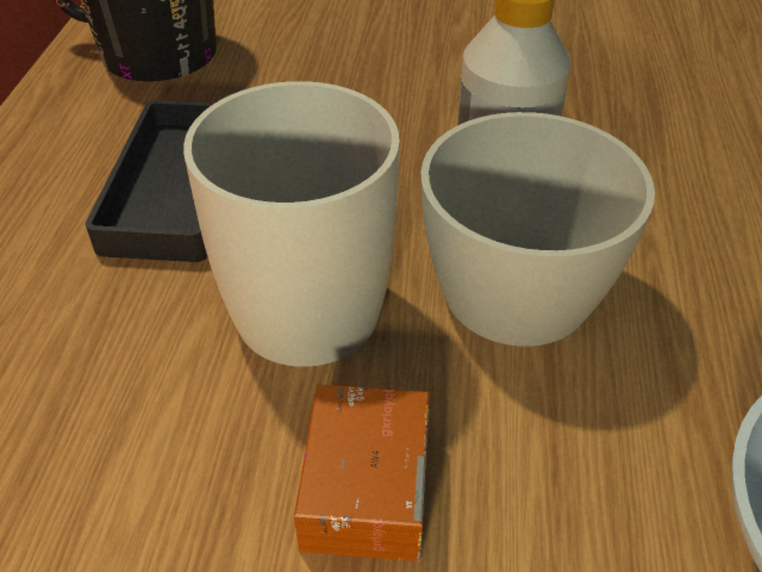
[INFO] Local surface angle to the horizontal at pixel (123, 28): 86 degrees
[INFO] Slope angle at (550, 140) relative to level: 85 degrees
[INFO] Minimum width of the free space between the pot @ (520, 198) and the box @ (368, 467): 0.06 m
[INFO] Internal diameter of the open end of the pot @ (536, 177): 0.10 m
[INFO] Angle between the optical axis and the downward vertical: 45 degrees
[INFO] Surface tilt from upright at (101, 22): 5 degrees
